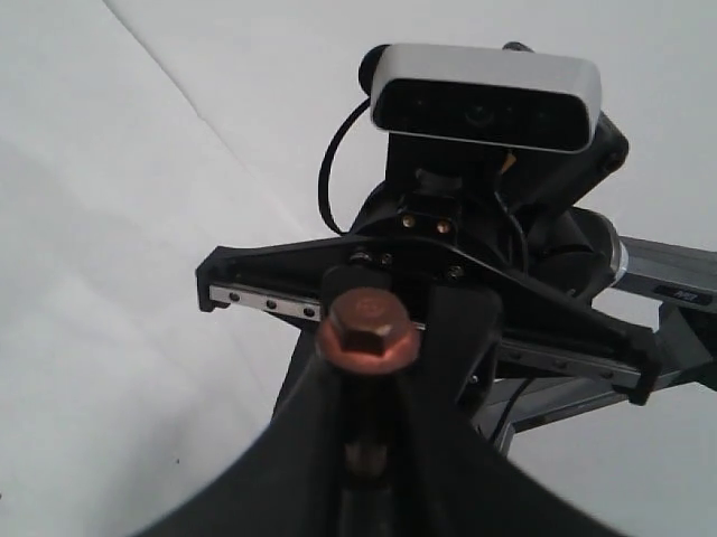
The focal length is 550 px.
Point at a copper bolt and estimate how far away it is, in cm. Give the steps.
Position in the image: (366, 336)
Endpoints: (317, 331), (417, 331)
Size in the image = 417 − 317 = 100 px
Real size ≈ 1.9 cm
Distance from the camera = focal length × real size ÷ size in the image = 550 × 1.9 ÷ 100 = 10.4 cm
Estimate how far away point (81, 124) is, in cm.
53.5
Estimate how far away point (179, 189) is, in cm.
60.8
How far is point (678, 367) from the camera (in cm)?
45.7
